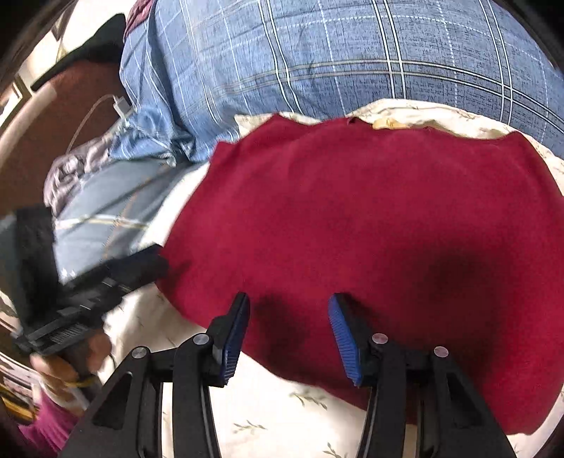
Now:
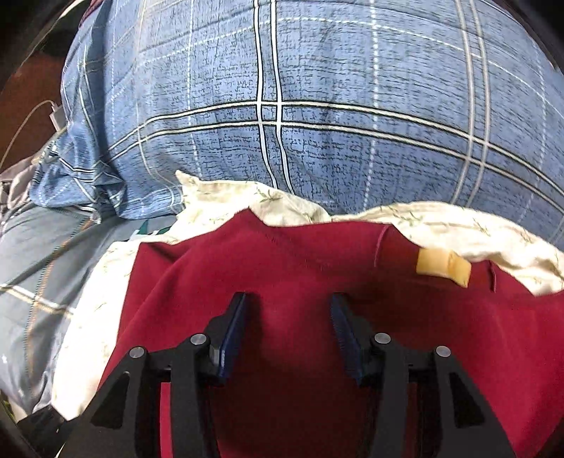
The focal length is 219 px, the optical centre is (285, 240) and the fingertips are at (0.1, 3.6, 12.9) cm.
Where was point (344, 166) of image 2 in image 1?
[325, 93]
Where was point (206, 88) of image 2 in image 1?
[247, 68]
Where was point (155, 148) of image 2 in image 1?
[221, 104]
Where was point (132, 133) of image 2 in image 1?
[201, 100]
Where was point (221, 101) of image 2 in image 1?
[257, 73]
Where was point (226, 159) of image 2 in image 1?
[264, 103]
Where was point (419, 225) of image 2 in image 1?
[374, 115]
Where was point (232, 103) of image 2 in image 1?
[263, 74]
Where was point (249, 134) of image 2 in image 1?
[274, 87]
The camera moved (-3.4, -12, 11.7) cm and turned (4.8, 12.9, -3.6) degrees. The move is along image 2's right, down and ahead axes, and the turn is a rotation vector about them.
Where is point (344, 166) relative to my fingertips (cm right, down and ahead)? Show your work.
Match in image 1: (325, 93)
Lens distortion: too large to triangulate
Depth by eye ≈ 14.5 cm
Right of the camera ≈ 4.2 cm
Down from the camera ≈ -5.3 cm
From the fingertips = (right, down, depth) - fingertips = (4.2, -5.3, 14.5) - (0.1, 3.6, 12.9) = (4.1, -8.9, 1.6) cm
Between the fingers? no
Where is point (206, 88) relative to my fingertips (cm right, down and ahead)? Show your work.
Match in image 1: (247, 68)
Lens distortion: too large to triangulate
Depth by eye ≈ 13.9 cm
Right of the camera ≈ -6.5 cm
Down from the camera ≈ -12.5 cm
From the fingertips = (right, down, depth) - fingertips = (-6.5, -12.5, 13.9) - (0.1, 3.6, 12.9) = (-6.6, -16.1, 1.0) cm
Between the fingers? no
